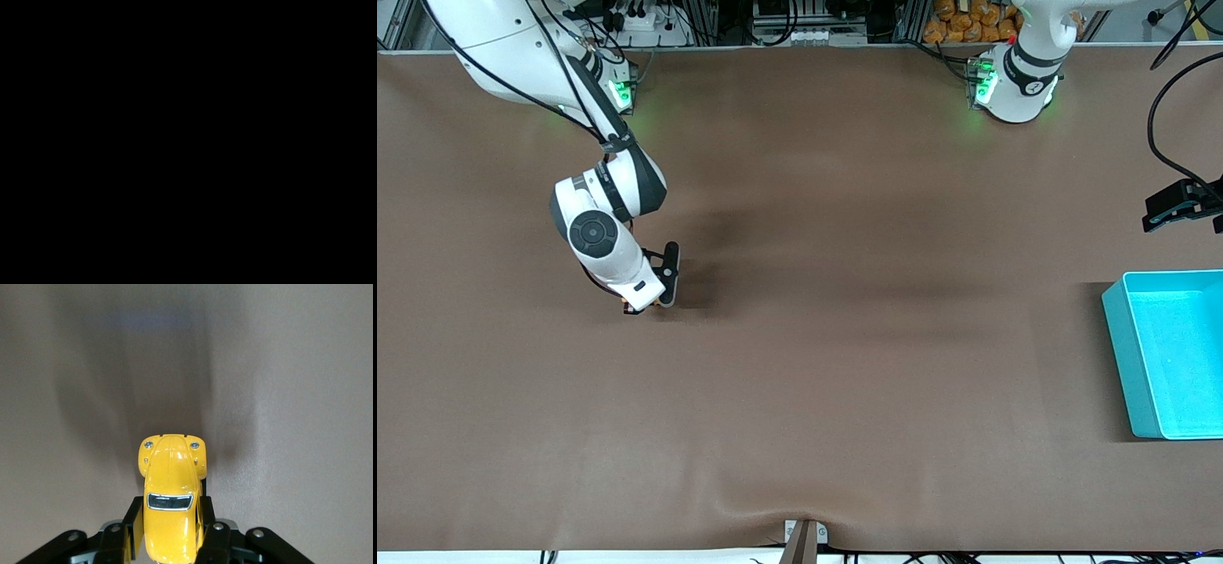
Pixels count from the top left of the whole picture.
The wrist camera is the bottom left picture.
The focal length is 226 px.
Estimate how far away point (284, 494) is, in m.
0.168
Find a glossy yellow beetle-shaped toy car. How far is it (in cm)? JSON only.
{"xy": [170, 502], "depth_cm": 13.2}
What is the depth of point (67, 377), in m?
0.161
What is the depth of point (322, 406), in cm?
15.1
